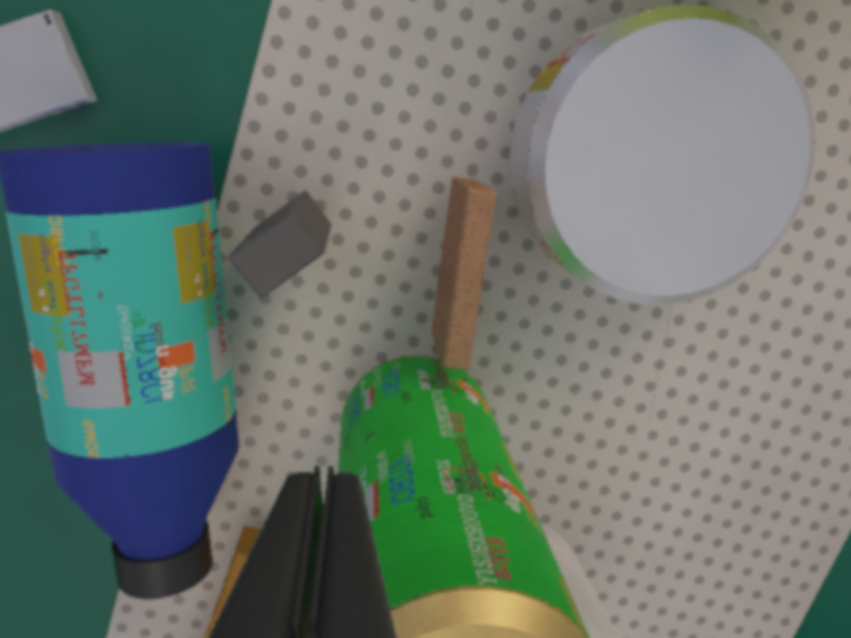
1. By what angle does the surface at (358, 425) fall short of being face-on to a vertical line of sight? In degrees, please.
90
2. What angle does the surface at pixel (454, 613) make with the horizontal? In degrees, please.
45
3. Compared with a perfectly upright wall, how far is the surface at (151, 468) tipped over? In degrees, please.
72
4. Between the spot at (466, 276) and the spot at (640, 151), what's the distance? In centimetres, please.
6.0
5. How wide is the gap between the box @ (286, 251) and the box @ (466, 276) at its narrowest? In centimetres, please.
3.7
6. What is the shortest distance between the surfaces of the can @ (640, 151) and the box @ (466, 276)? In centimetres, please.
1.1
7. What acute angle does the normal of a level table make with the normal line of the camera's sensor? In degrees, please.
17
